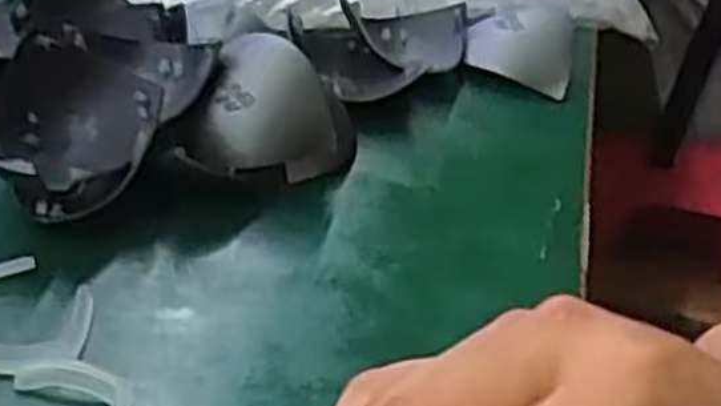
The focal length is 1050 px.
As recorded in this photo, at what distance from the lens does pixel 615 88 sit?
2.924ft

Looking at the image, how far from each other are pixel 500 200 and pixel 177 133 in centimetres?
13.1

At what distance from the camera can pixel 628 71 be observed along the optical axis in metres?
0.881

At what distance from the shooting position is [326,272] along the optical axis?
0.371 m

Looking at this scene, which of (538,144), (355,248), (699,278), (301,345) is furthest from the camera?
(699,278)

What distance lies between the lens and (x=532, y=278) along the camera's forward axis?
37.9 centimetres

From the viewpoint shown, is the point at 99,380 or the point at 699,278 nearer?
the point at 99,380

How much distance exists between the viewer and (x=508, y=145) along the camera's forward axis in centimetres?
45.8

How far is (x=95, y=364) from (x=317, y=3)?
252 mm

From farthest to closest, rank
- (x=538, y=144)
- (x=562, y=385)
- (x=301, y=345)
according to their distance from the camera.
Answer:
(x=538, y=144), (x=301, y=345), (x=562, y=385)

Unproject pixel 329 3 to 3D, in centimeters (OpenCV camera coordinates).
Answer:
(-1.5, -9.8, 51.6)

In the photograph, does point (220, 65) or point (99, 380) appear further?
point (220, 65)

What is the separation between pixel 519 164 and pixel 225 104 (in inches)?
5.10

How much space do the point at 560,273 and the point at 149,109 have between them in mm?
162

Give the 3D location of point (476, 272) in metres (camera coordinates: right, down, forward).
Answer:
(0.042, 0.025, 0.381)

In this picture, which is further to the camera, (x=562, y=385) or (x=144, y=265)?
(x=144, y=265)

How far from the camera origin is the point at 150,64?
42.2cm

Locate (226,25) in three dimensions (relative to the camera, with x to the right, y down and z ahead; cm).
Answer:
(-5.9, -7.8, 46.2)

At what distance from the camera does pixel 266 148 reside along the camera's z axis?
0.398 metres

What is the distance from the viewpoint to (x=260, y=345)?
0.338m

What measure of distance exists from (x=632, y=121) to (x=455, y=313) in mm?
608

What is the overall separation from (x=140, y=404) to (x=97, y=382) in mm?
14

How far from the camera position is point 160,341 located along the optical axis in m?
0.335
